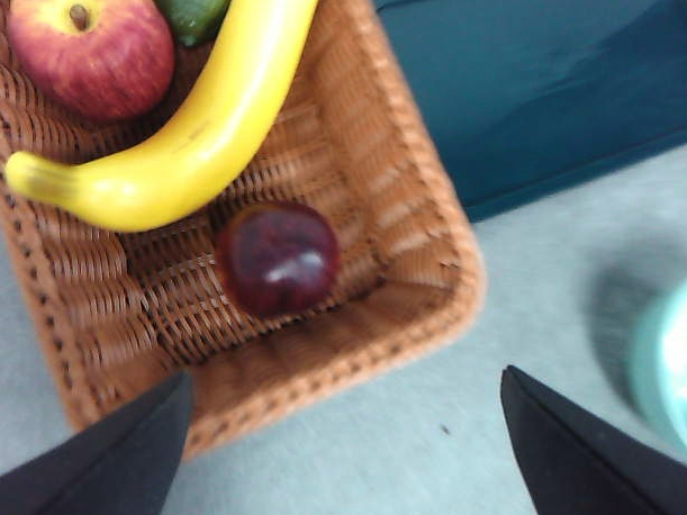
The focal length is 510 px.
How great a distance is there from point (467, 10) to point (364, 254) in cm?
18.6

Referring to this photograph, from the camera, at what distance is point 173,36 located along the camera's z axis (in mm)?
268

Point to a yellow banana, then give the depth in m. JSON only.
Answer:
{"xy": [196, 125], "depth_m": 0.252}

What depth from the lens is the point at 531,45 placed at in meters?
0.35

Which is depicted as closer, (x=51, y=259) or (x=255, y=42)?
(x=51, y=259)

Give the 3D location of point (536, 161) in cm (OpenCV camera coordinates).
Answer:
(12.6, -6.3, 33.3)

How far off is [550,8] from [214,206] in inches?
10.64

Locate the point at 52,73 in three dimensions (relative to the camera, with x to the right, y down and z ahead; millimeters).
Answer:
(-127, -81, 226)

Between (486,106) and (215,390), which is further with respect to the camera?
(486,106)

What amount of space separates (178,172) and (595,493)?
0.700 ft

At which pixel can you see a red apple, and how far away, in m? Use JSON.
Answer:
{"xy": [91, 48], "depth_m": 0.227}

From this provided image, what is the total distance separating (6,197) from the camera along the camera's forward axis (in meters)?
0.22

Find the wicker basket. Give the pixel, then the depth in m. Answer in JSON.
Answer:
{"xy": [419, 261], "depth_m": 0.270}

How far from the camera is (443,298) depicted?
9.78 inches

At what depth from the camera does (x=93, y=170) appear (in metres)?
0.22

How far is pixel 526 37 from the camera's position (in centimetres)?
35.0

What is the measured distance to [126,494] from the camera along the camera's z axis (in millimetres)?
93

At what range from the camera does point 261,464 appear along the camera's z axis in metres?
0.28

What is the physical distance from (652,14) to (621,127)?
10.0 centimetres

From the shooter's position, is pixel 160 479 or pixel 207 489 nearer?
pixel 160 479
